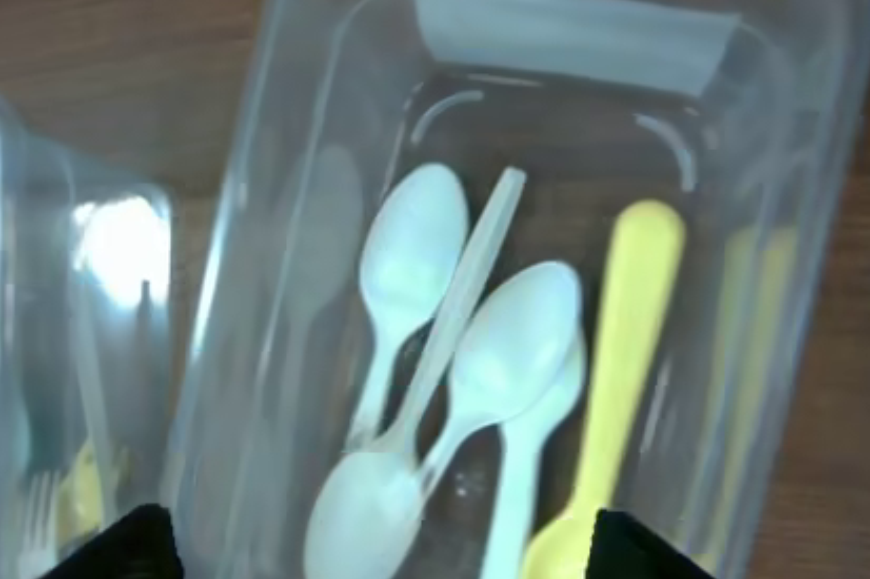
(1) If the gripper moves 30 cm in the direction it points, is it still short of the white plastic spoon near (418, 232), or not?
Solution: Nope
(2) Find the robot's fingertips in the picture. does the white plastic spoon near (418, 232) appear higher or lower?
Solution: In the picture, the white plastic spoon near (418, 232) appears higher than the robot's fingertips.
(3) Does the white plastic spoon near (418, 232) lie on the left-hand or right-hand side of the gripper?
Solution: Right, no doubt.
